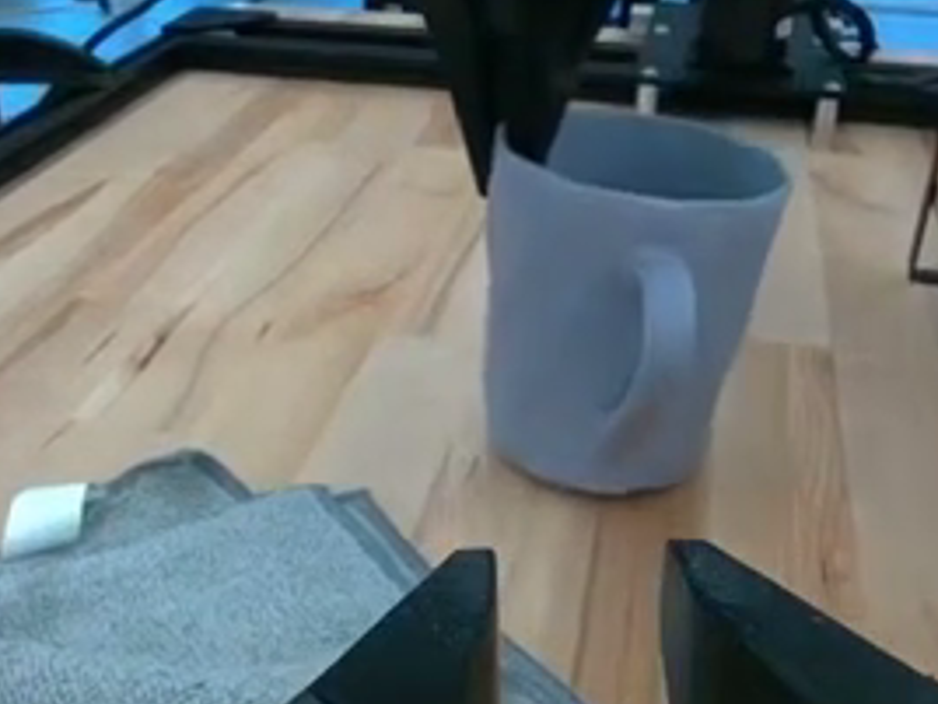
What distance separates the grey cloth at (57, 677) from the camera? Roughly is fine.
26 cm from the camera.
Exceeds 10 cm in width: the blue-grey mug at (635, 222)?
No
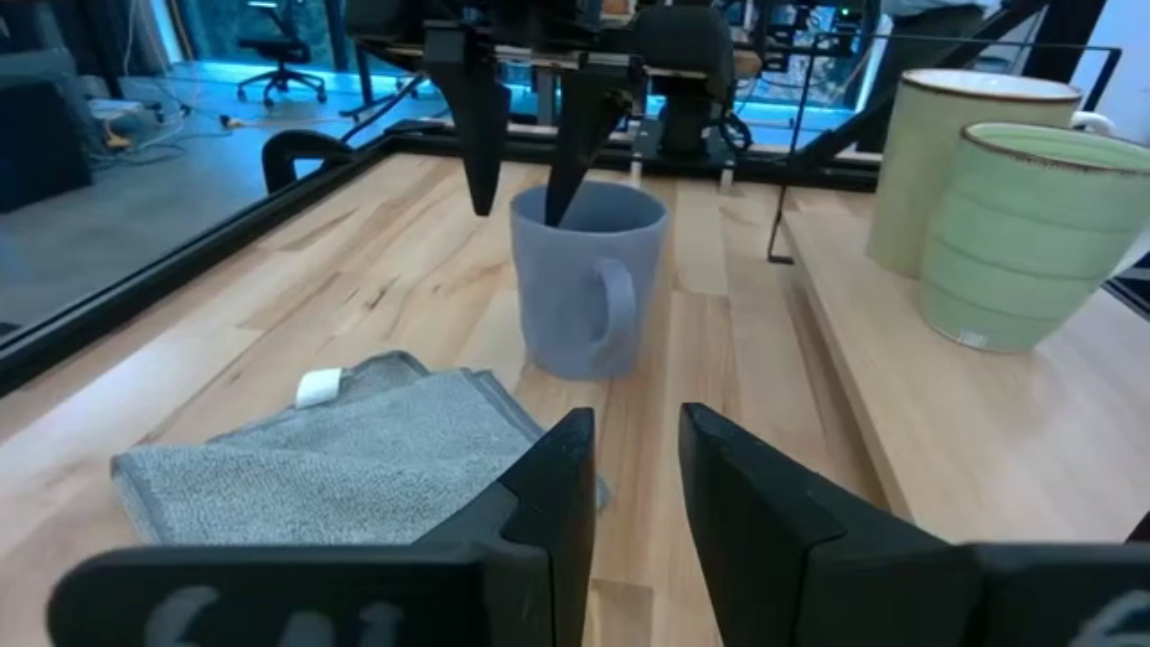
What distance separates the handle at (620, 331) from the camera? Roughly is fine.
31 cm from the camera.
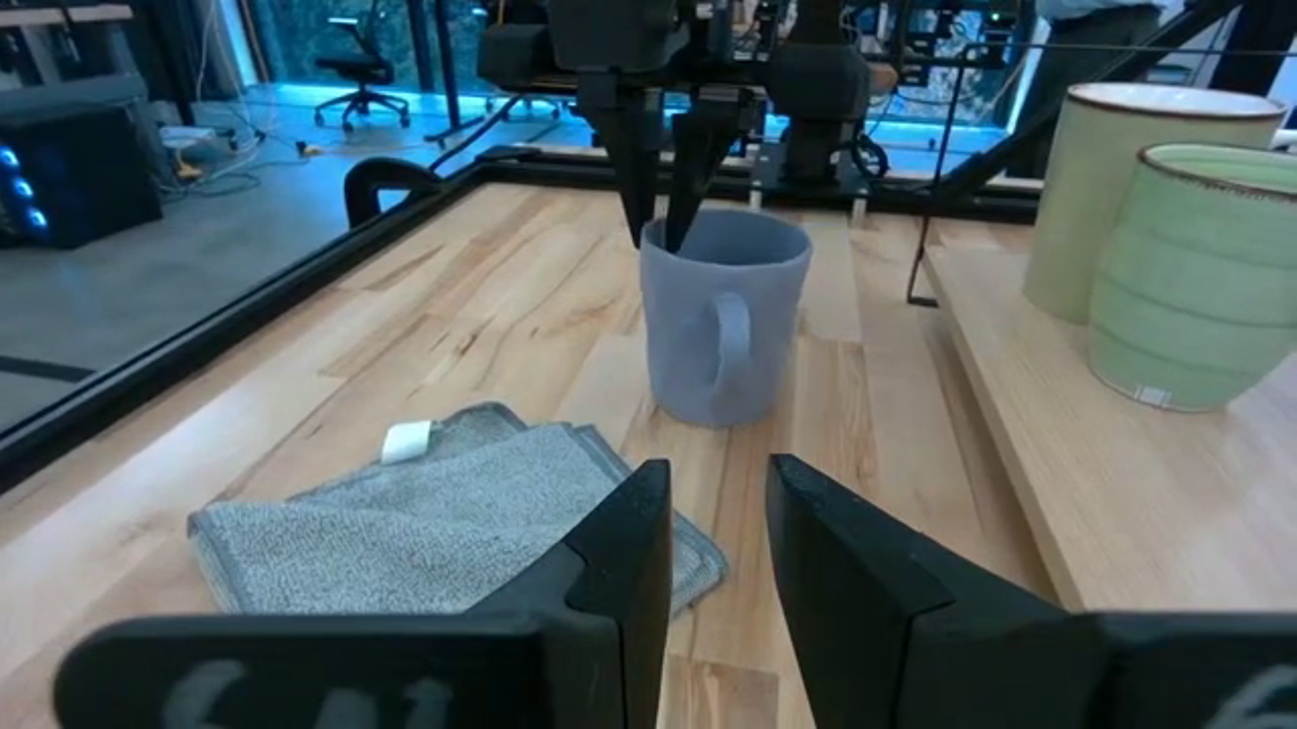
What distance separates the grey cloth at (402, 539) from the camera? Roughly is fine.
25 cm from the camera.
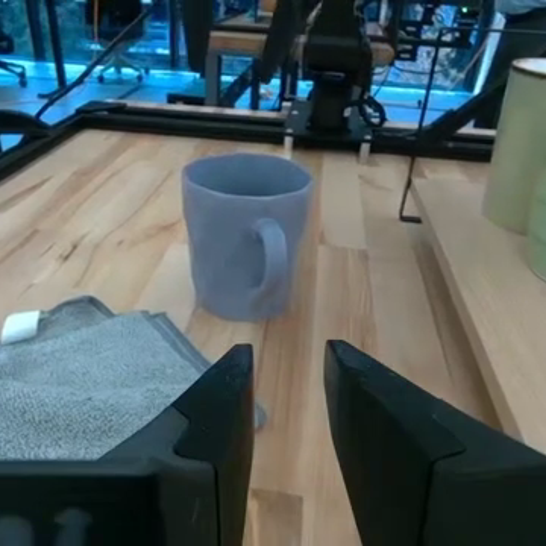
What distance separates the grey cloth at (52, 395) from the camera? Roughly is fine.
25 cm from the camera.
